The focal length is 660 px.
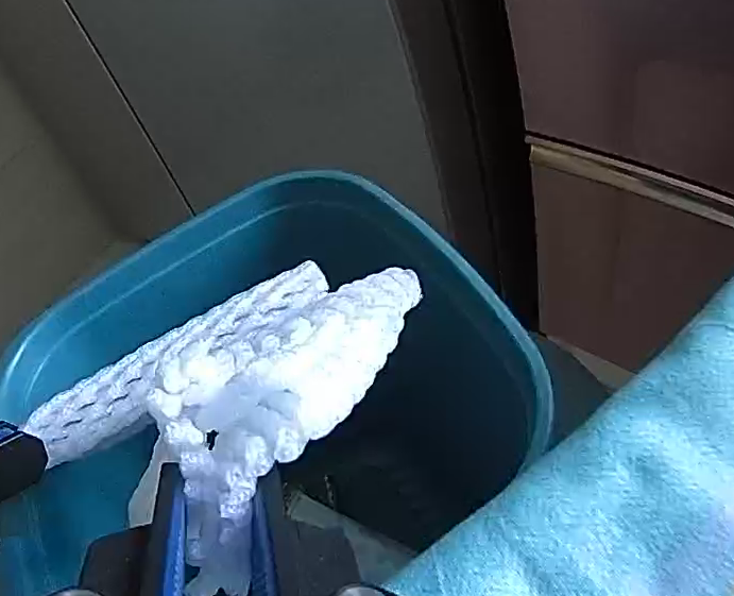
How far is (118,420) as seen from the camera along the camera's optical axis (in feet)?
0.61

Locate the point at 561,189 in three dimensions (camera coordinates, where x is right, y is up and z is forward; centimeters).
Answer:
(20.9, 11.3, 66.5)

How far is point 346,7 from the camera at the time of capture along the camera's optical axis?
52.0cm

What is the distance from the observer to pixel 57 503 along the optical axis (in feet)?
0.78

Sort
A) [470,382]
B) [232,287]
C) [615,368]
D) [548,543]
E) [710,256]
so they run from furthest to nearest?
[615,368] > [710,256] > [232,287] > [470,382] > [548,543]

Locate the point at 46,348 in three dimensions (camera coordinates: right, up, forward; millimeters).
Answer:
(-146, -23, 272)

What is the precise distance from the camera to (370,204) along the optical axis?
27.4cm

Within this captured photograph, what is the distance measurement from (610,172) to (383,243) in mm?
421

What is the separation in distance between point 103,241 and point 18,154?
1.016 ft

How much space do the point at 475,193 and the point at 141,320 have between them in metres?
0.48

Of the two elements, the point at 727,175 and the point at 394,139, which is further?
the point at 394,139

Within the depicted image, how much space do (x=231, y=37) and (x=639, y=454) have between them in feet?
2.06

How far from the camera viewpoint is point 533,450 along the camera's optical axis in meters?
0.19

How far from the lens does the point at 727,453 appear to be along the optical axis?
0.12 meters

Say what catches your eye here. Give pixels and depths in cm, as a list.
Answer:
- bin (473,310): 23.3 cm

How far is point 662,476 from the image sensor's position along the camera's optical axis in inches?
4.89

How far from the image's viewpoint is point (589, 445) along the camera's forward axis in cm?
13.4

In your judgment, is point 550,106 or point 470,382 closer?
point 470,382
